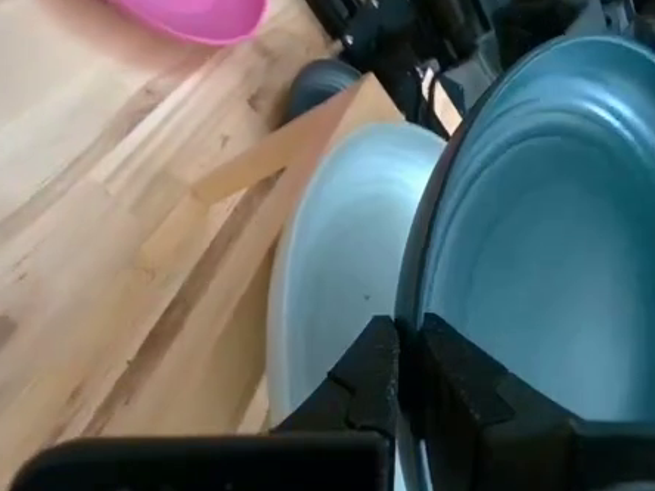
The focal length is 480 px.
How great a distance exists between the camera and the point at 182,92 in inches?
14.43

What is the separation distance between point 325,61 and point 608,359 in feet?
1.33

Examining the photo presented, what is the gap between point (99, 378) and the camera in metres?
0.27

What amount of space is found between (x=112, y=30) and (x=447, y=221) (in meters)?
0.31

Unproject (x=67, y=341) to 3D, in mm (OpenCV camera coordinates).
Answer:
(-140, 52, 267)

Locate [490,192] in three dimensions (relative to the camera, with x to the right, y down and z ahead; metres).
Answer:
(0.049, -0.016, 0.141)

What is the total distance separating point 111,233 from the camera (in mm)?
300

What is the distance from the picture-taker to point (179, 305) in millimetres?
321

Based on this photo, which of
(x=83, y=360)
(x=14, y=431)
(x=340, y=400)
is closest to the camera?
(x=340, y=400)

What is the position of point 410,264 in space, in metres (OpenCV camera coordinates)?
(0.018, 0.004, 0.103)

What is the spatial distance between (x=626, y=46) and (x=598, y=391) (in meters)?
0.12

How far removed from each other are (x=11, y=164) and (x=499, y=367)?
0.28 m

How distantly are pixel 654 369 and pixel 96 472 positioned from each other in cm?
20.3

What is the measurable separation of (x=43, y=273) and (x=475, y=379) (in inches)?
10.33

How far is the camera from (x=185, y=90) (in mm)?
369

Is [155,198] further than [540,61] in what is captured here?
Yes

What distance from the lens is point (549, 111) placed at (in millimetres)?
148

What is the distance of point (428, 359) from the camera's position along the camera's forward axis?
83 mm

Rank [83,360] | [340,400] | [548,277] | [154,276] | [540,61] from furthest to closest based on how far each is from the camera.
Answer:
[154,276]
[83,360]
[548,277]
[540,61]
[340,400]

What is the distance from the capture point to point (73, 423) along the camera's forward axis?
25.9 cm

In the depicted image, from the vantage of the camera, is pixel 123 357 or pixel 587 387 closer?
pixel 587 387

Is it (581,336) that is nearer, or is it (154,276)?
(581,336)

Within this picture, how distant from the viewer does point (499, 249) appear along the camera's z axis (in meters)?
0.14
